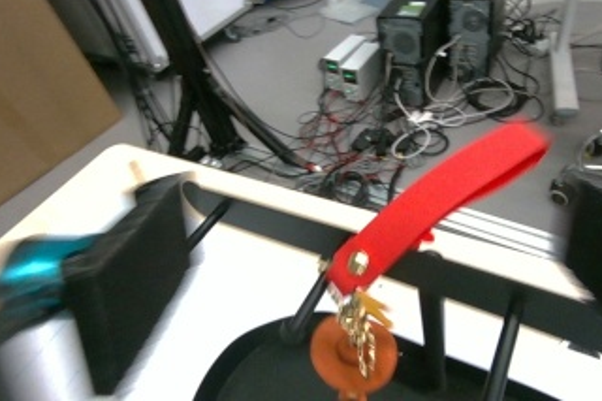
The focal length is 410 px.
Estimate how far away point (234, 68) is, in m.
2.012
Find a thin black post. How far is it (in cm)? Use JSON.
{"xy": [501, 366], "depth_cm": 12.0}
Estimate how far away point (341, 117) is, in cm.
156.8
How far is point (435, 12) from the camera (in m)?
1.362
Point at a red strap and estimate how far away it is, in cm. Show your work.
Pixel: (497, 159)
Opposite edges: (416, 180), (442, 217)
Apparent size = √((442 − 416)² + (217 − 180)²) = 45 px
Real size ≈ 1.5 cm
Distance = focal length × real size / apparent size = 410 × 1.5 / 45 = 13.7 cm
